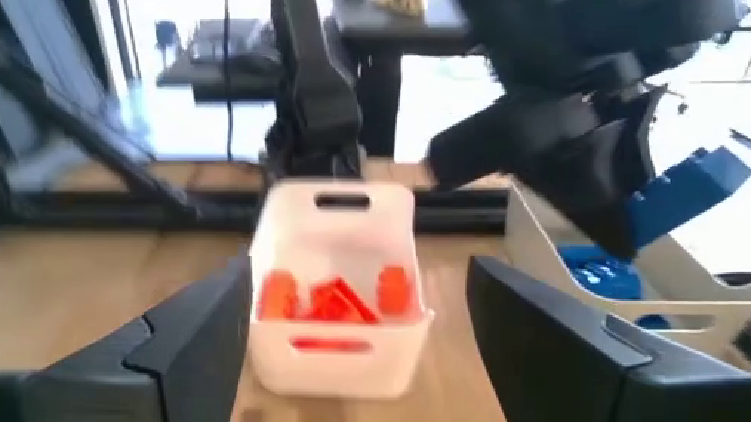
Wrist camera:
(1) Give the distance from the end effector fingertips to the blue block at (702, 181). A rough figure will do.
Solution: roughly 23 cm
